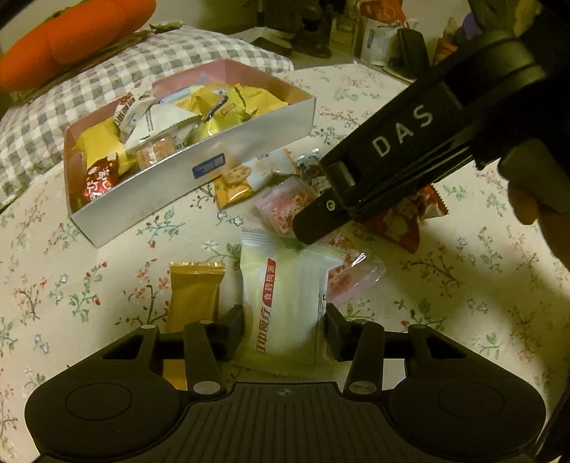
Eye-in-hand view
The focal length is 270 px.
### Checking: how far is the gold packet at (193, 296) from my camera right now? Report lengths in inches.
Roughly 6.5 inches

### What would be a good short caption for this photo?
Gripper reaching for a snack packet

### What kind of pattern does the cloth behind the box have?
The cloth has a small grey and white checked pattern.

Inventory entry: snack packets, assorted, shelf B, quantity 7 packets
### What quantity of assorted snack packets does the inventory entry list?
The entry lists 7 packets.

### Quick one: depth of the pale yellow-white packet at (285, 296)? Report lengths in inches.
Roughly 5.6 inches

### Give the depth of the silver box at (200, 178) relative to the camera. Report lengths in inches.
Roughly 8.7 inches

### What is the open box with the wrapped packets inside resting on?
A table with a floral-patterned surface

